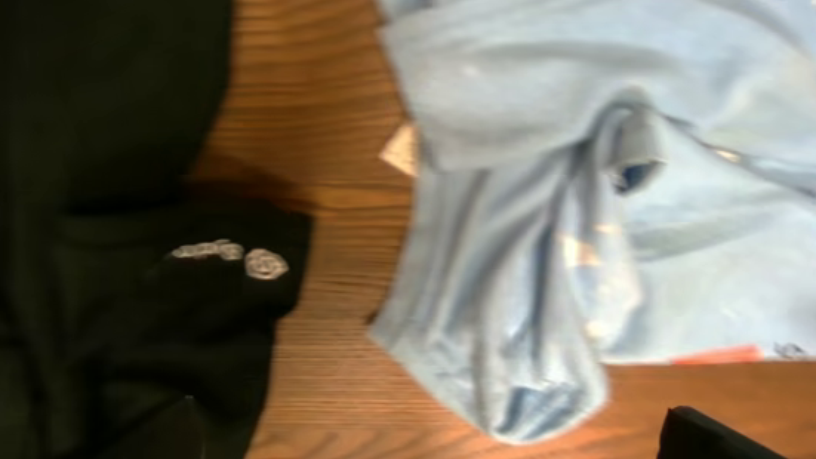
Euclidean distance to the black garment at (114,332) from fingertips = 9 in
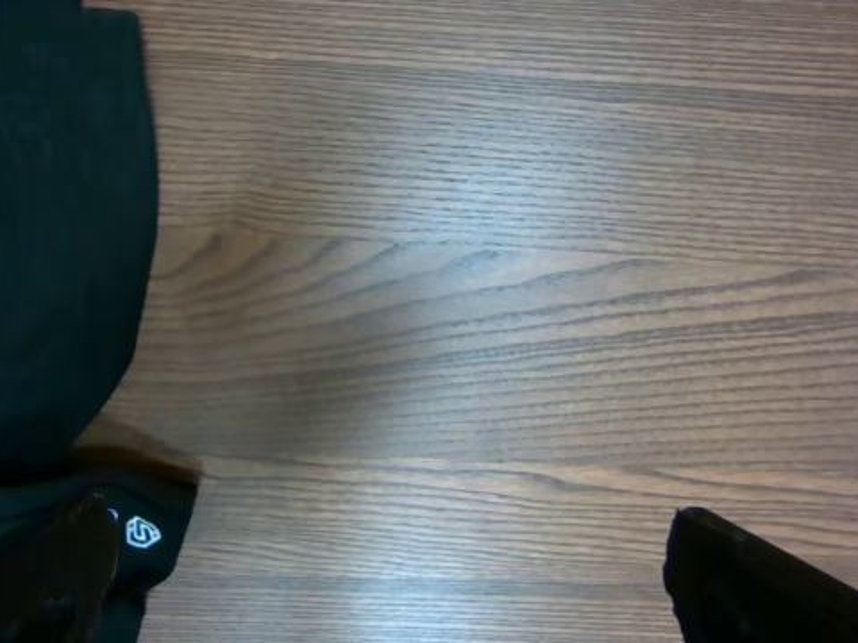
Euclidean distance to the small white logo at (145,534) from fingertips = 10 in
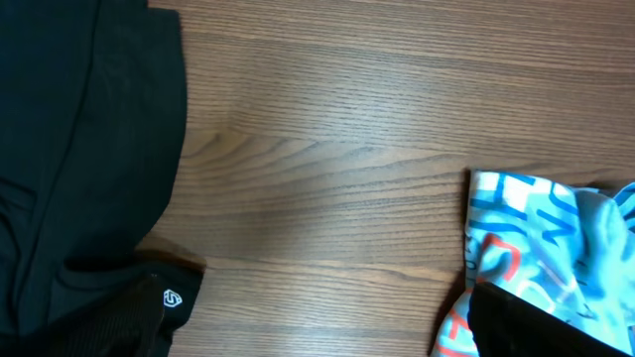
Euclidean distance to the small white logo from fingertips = 11 in
